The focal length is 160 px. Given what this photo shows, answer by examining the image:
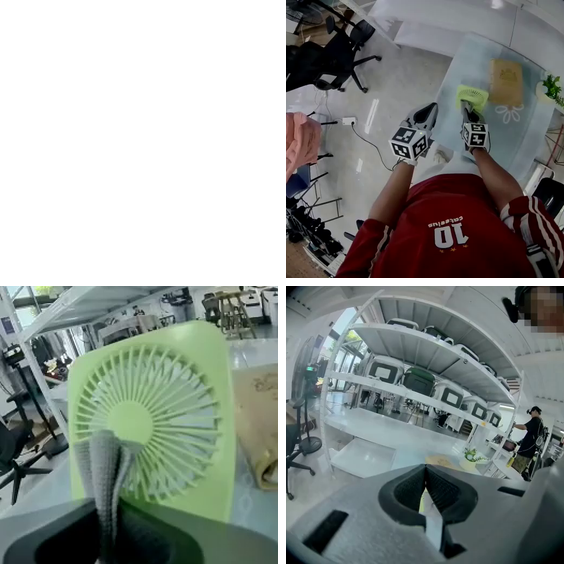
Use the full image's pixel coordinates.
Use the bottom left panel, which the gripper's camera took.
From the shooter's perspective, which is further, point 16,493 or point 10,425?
point 10,425

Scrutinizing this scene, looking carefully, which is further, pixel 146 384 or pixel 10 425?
pixel 10 425

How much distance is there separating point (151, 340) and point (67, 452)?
161.4 cm

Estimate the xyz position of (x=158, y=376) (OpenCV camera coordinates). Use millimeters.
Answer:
(13, -31, 104)

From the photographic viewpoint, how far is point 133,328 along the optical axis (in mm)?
1932

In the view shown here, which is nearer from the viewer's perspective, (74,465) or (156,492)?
(156,492)

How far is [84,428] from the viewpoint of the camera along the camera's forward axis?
0.426ft

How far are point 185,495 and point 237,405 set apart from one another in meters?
0.153

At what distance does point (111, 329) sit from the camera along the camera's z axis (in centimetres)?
199.5

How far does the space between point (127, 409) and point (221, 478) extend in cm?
7.4

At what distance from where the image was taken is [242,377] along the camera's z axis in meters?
0.245

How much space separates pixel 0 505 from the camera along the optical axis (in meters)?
1.003

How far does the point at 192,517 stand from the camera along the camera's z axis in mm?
80

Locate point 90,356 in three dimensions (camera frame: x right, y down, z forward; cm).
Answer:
(-4.0, -6.0, 12.7)

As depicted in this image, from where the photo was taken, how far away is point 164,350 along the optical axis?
102mm

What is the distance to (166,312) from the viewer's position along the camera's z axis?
2.821 metres

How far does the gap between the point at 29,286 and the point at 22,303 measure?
22.37 inches
